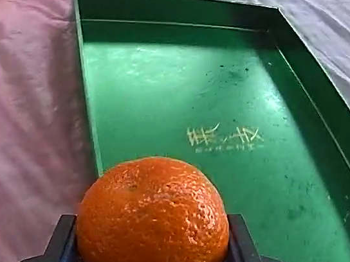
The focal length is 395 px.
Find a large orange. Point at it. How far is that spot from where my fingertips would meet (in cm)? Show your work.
Where the fingertips would meet: at (146, 226), depth ≈ 13.1 cm
Large orange: at (152, 229), depth ≈ 9.4 cm
Forward = object depth - fingertip depth = 9.4 - 13.1 = -3.7 cm
Right of the fingertips ≈ 0.2 cm
Down from the fingertips ≈ -0.9 cm
Distance = √(forward² + right² + down²) = √((-3.7)² + 0.2² + (-0.9)²) = 3.8 cm
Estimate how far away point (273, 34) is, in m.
0.408
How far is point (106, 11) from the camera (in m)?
0.362
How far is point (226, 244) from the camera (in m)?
0.101
